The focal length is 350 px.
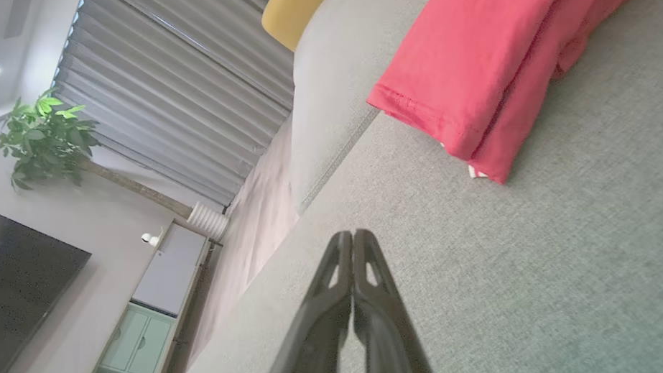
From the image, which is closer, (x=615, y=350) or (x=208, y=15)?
(x=615, y=350)

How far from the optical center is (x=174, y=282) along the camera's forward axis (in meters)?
2.598

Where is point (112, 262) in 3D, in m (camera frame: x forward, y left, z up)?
(2.783, 1.707, -0.596)

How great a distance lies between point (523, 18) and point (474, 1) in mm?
51

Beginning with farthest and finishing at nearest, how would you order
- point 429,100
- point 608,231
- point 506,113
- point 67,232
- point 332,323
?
point 67,232 > point 429,100 > point 506,113 > point 608,231 > point 332,323

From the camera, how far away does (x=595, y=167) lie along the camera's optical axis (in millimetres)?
151

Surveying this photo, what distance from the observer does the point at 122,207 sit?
3.291 m

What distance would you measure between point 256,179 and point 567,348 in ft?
11.274

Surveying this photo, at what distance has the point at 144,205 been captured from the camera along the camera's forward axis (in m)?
3.449

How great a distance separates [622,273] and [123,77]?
13.726 ft

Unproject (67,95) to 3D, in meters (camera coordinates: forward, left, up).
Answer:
(3.596, 2.577, 0.883)

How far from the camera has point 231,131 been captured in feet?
12.795

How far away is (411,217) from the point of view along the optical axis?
0.240m

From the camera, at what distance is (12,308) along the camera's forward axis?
208.2cm

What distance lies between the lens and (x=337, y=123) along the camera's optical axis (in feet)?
2.125

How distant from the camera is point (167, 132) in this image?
3.855m

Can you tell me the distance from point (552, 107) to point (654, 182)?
7.3cm

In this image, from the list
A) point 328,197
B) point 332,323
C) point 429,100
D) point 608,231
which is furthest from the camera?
point 328,197

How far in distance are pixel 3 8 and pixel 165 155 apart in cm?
171.7

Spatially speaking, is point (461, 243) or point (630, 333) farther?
point (461, 243)

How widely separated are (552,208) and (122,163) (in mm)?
4355

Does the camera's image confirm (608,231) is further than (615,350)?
Yes

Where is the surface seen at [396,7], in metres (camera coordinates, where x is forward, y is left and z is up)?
(0.670, -0.121, 0.329)
